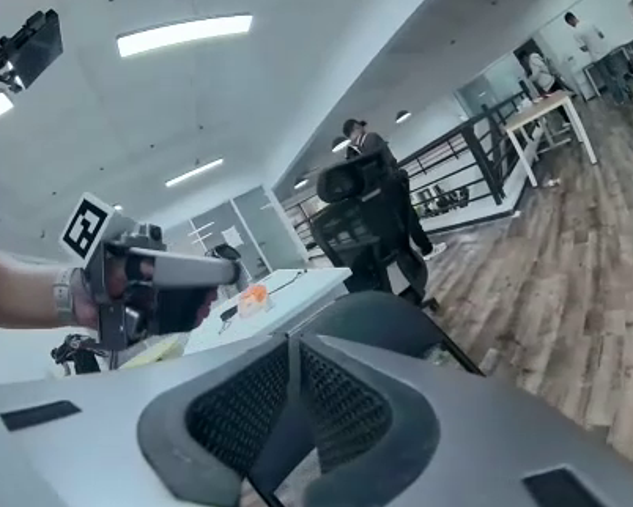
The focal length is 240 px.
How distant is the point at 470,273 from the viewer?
1.69 meters

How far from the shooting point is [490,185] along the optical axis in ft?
6.89

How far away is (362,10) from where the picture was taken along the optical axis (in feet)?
5.78

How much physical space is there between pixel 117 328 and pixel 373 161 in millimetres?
873

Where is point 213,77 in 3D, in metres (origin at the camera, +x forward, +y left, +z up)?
(2.729, 1.503, 2.580)

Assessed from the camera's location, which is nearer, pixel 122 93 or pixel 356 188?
pixel 356 188

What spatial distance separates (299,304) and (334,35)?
3211mm

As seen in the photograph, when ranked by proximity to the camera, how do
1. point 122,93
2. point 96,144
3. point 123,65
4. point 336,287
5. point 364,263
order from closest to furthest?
point 336,287
point 364,263
point 123,65
point 122,93
point 96,144

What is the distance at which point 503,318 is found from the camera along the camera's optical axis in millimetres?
1107

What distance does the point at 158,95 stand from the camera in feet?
8.02

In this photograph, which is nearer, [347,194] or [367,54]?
[347,194]

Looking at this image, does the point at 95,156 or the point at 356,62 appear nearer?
the point at 356,62

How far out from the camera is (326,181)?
2.735ft

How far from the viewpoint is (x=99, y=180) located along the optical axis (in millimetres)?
3257

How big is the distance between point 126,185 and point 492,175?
609.3cm

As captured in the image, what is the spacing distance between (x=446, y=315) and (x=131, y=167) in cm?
522.9

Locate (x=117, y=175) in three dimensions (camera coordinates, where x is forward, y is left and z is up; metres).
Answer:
(3.484, 3.816, 1.395)

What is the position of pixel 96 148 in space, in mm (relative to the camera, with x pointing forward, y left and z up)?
(2574, 3423, 1536)

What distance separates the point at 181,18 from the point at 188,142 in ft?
8.58

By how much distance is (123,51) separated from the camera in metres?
1.04

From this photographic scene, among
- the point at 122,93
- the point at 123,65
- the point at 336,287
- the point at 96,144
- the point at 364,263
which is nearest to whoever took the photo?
the point at 336,287

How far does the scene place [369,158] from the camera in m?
0.81

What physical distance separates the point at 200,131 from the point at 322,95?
8.173 ft
